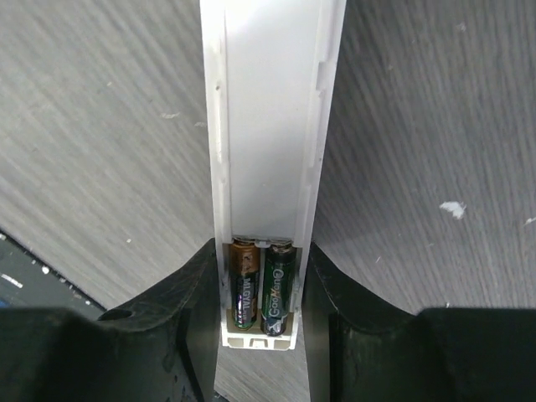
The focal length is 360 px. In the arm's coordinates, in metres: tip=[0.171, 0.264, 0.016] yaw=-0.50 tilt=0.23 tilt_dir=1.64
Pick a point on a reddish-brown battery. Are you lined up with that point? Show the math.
Reddish-brown battery: at (245, 289)
Spot straight below the gripper: (262, 243)
Gap right in the image ≈ -0.001 m
Gap up in the image ≈ 0.008 m (measured parallel to the ground, though from here the point appears below the landing spot)
Image right, in the arm's axes = (cos(yaw), sin(yaw)) = (cos(-0.50), sin(-0.50)) = (0.878, -0.479)
Image up, in the arm's axes = (-sin(yaw), cos(yaw)) = (0.479, 0.878)
Move = gap right × image right + gap up × image up = -0.001 × (0.878, -0.479) + 0.008 × (0.479, 0.878) = (0.003, 0.008) m
Goal = tip + move = (0.171, 0.264) + (0.003, 0.008) = (0.174, 0.272) m
Distance to move = √(0.003² + 0.008²) = 0.009 m
Lined up (within 0.02 m)? 0.009 < 0.02, so yes
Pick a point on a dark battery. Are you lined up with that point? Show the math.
Dark battery: at (277, 289)
Spot straight below the gripper: (262, 243)
Gap right in the image ≈ 0.009 m
Gap up in the image ≈ 0.010 m (measured parallel to the ground, though from here the point appears below the landing spot)
Image right, in the arm's axes = (cos(yaw), sin(yaw)) = (cos(-0.50), sin(-0.50)) = (0.878, -0.479)
Image up, in the arm's axes = (-sin(yaw), cos(yaw)) = (0.479, 0.878)
Move = gap right × image right + gap up × image up = 0.009 × (0.878, -0.479) + 0.010 × (0.479, 0.878) = (0.013, 0.004) m
Goal = tip + move = (0.171, 0.264) + (0.013, 0.004) = (0.184, 0.268) m
Distance to move = √(0.013² + 0.004²) = 0.014 m
Lined up (within 0.02 m)? 0.014 < 0.02, so yes
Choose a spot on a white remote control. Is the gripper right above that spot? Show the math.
White remote control: at (269, 125)
Spot straight below the gripper: (262, 243)
Gap right in the image ≈ 0.006 m
Gap up in the image ≈ 0.065 m
Image right, in the arm's axes = (cos(yaw), sin(yaw)) = (cos(-0.50), sin(-0.50)) = (0.878, -0.479)
Image up, in the arm's axes = (-sin(yaw), cos(yaw)) = (0.479, 0.878)
Move = gap right × image right + gap up × image up = 0.006 × (0.878, -0.479) + 0.065 × (0.479, 0.878) = (0.036, 0.054) m
Goal = tip + move = (0.171, 0.264) + (0.036, 0.054) = (0.207, 0.318) m
Distance to move = √(0.036² + 0.054²) = 0.065 m
Lined up (within 0.02 m)? 0.065 ≥ 0.02, so no
